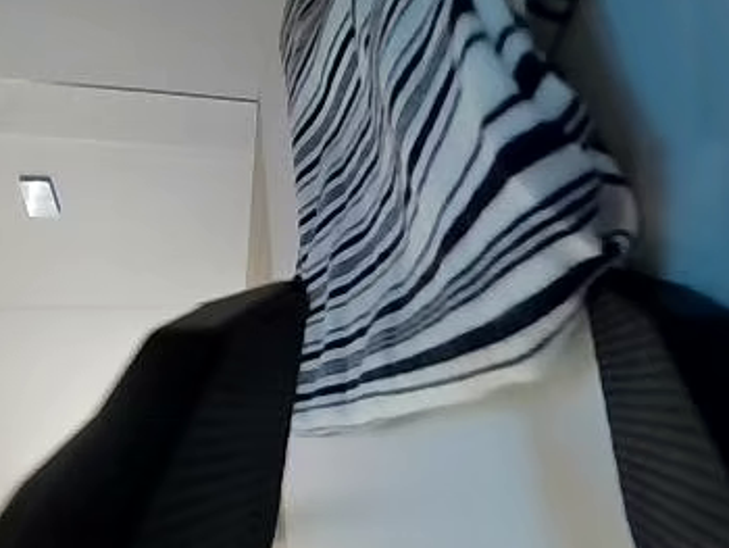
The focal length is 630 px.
If I'm looking through this camera, how far away is the point at (448, 196)? Use a full sentence. Answer: From the lens, the point at (448, 196) is about 0.129 m away.
What is the direct line distance between the point at (250, 530) and the point at (273, 405)? Use a full sentence. Answer: The direct distance between the point at (250, 530) and the point at (273, 405) works out to 0.016 m.
How far does the point at (273, 405) lie from the point of view of this shot? Use a full sentence. Answer: Relative to the camera, the point at (273, 405) sits at a depth of 0.086 m.
